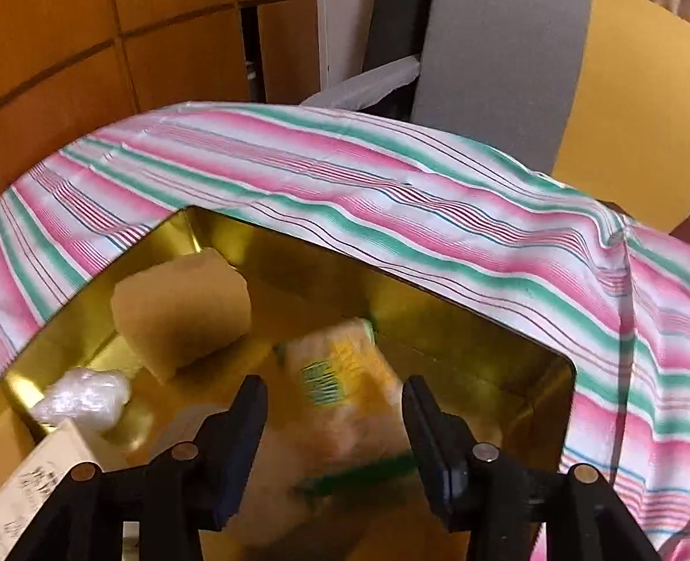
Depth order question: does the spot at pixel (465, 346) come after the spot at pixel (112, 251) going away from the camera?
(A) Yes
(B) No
(B) No

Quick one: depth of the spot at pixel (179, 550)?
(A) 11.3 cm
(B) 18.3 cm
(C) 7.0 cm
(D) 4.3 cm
(D) 4.3 cm

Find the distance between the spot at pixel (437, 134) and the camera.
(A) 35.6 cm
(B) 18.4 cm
(A) 35.6 cm

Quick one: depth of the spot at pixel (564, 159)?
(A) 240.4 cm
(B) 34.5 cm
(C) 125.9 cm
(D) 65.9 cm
(D) 65.9 cm

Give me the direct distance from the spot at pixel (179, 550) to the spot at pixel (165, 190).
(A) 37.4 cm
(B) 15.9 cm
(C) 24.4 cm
(A) 37.4 cm

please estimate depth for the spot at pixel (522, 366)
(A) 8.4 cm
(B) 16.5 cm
(B) 16.5 cm

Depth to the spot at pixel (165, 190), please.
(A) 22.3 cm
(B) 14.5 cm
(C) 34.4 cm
(C) 34.4 cm

